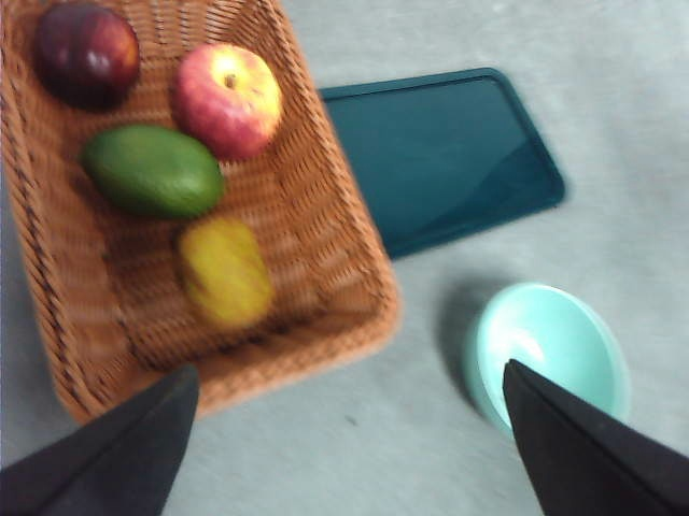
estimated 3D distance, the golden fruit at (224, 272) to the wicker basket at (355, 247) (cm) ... 8.8
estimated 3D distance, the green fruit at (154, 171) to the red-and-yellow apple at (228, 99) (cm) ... 6.5
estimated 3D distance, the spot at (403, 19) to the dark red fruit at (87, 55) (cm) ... 32.2
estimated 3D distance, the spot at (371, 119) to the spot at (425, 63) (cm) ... 10.6
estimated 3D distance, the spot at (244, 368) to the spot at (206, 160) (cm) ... 13.2
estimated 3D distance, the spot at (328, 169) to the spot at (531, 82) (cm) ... 32.3
